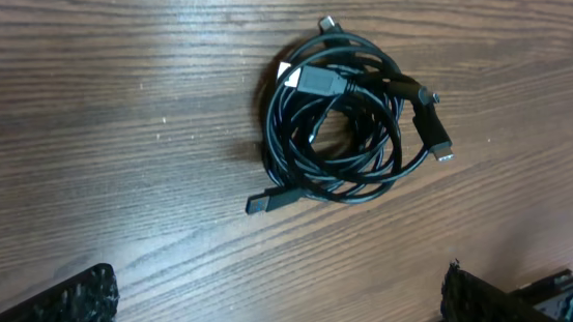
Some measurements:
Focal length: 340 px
[request] Depth reading at the spot at (200, 10) in mm? A rough figure will do. Write numbers in words.
[reply] One hundred eighty-seven millimetres
[request] What's nearer the camera in this picture, the spot at (111, 201) or the spot at (546, 178)?
[reply] The spot at (111, 201)
[request] depth of the spot at (340, 284)
Answer in mm. A rough figure will do. Write numbers in words.
[reply] Three hundred nine millimetres
[request] i need the depth for the spot at (156, 203)
Answer in mm. A rough figure will do. Write numbers in words.
[reply] Two hundred sixteen millimetres
[request] From the spot at (313, 146), how far is the spot at (156, 203) in mm? A rough figure will do. Write numbers in words.
[reply] One hundred fourteen millimetres
